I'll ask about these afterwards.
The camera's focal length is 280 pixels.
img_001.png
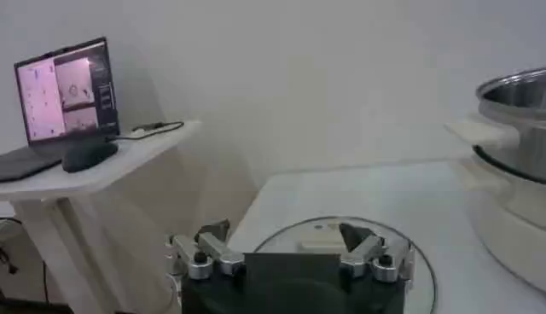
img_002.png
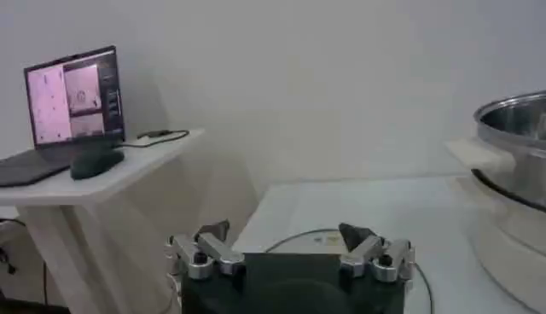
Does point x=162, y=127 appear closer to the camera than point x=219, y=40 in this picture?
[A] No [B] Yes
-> A
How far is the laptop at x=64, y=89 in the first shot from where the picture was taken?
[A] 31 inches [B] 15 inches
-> A
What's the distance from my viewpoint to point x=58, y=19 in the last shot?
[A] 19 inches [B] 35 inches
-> B
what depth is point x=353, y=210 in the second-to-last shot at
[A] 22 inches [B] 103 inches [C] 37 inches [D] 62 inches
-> A
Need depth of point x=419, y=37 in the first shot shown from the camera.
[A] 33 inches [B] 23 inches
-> B
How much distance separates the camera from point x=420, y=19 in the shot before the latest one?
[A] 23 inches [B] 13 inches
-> A
